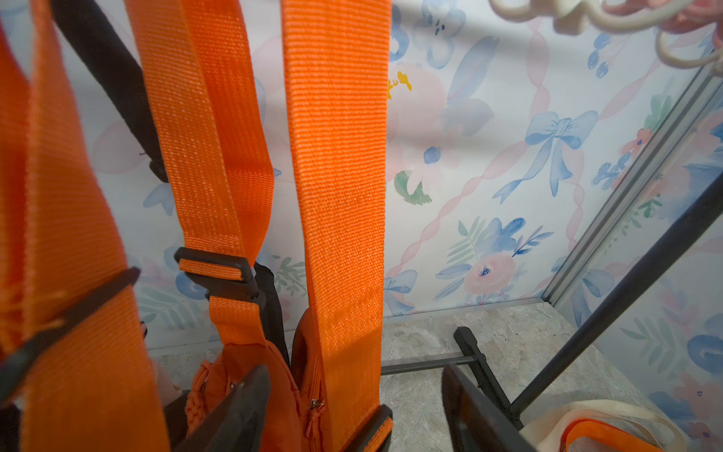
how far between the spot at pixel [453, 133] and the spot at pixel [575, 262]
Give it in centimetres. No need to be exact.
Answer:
52 centimetres.
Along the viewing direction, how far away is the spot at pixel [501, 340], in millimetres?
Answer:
543 millimetres.
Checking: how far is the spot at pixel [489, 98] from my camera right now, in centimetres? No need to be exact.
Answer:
37 centimetres.
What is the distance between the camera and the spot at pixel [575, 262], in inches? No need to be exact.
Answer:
25 inches.
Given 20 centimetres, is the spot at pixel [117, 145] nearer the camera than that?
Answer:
No.
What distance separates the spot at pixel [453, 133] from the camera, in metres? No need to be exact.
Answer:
0.39 metres.
